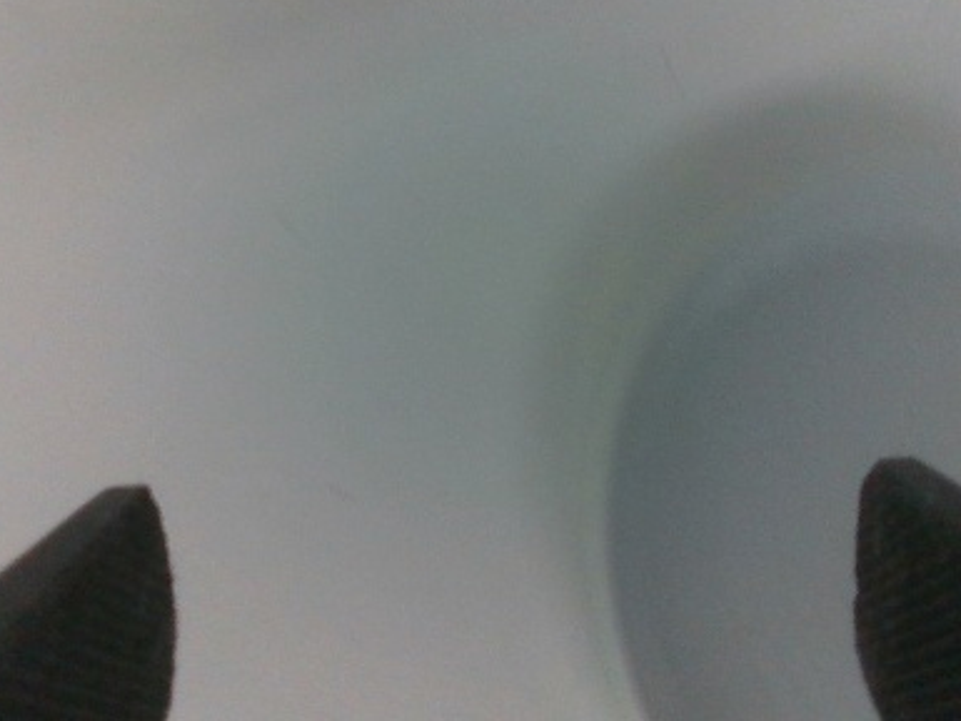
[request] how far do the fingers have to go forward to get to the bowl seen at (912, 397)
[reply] 176 mm
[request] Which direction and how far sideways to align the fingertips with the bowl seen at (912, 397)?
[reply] 113 mm right
